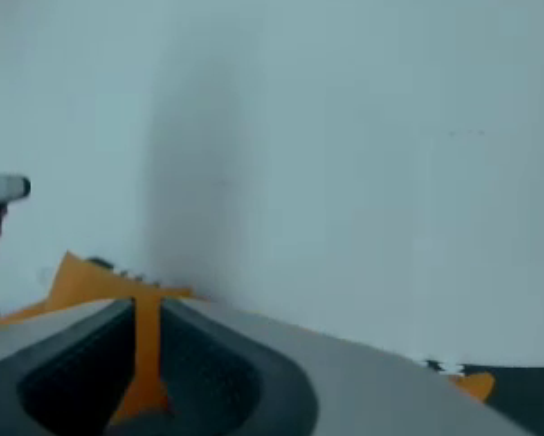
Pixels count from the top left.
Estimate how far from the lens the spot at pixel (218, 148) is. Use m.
0.521
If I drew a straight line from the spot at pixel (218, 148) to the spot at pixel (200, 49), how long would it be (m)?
0.203
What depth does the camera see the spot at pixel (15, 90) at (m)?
0.746
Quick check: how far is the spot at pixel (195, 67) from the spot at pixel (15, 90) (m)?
1.042
